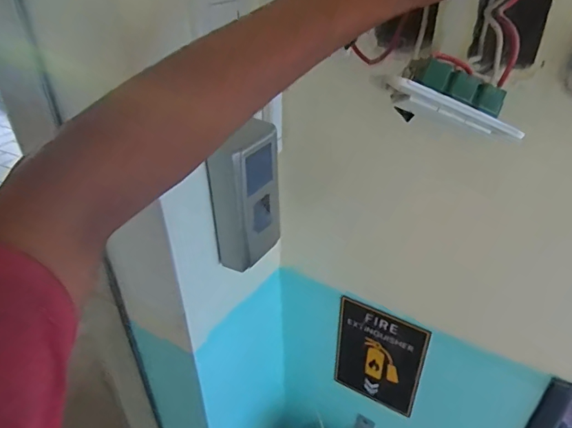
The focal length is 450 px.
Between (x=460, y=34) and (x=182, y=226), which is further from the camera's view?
(x=182, y=226)

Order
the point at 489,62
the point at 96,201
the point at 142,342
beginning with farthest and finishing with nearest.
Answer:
the point at 142,342 → the point at 489,62 → the point at 96,201

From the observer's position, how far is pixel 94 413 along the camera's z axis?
163.0 cm

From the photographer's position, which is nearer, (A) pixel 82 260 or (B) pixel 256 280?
(A) pixel 82 260

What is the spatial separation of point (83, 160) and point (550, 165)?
0.435 meters

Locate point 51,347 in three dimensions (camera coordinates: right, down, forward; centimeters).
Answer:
(-10.5, 6.0, 20.7)

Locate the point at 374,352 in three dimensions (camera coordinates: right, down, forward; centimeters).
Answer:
(12.6, 19.5, 62.5)

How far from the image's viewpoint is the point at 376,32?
16.16 inches

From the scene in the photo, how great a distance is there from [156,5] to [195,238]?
0.712 ft

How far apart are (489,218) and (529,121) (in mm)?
114

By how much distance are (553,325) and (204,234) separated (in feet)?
1.244

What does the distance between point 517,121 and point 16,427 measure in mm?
475

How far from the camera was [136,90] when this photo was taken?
0.864ft

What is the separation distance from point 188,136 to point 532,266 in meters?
0.401

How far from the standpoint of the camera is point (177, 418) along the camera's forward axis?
1074mm

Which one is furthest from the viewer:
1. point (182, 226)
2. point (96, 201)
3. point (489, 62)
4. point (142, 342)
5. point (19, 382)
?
point (142, 342)

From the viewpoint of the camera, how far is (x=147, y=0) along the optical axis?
334 millimetres

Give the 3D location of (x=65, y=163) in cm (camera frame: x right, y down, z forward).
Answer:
(-11.6, -2.7, 24.7)

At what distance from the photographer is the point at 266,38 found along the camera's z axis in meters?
0.282

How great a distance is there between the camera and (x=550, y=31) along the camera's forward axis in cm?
33.4

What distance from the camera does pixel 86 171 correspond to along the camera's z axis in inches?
9.74

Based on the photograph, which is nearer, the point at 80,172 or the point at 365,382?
the point at 80,172

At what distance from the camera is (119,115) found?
0.260 metres
